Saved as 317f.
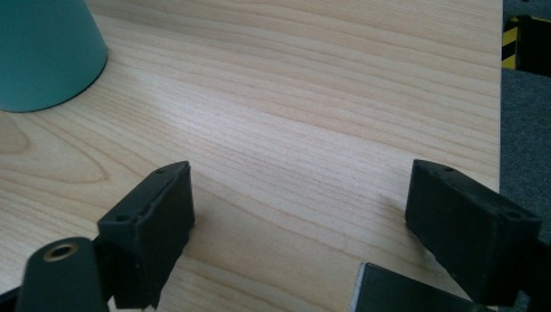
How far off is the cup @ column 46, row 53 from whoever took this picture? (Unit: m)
Around 0.114 m.

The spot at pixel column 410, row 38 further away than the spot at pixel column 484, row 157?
yes

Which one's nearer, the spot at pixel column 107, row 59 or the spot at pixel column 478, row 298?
It's the spot at pixel column 478, row 298.

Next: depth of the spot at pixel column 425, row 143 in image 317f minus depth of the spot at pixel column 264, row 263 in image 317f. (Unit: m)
The spot at pixel column 425, row 143 in image 317f is 0.024 m farther back.

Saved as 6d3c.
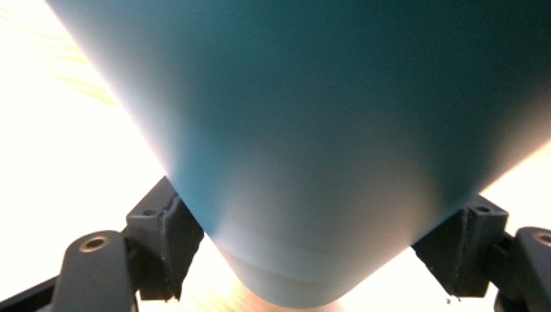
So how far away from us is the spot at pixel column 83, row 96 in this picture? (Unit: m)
I'd estimate 0.246 m.

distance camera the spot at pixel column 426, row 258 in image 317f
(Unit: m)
Roughly 0.098 m from the viewpoint.

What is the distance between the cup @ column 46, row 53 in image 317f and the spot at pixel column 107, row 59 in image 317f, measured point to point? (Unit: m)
It's about 0.034 m.

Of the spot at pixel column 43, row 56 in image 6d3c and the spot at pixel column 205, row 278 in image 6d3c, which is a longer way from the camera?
The spot at pixel column 43, row 56 in image 6d3c is the farther one.

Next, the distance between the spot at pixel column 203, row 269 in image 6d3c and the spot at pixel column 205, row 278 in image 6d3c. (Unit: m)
About 0.005 m.

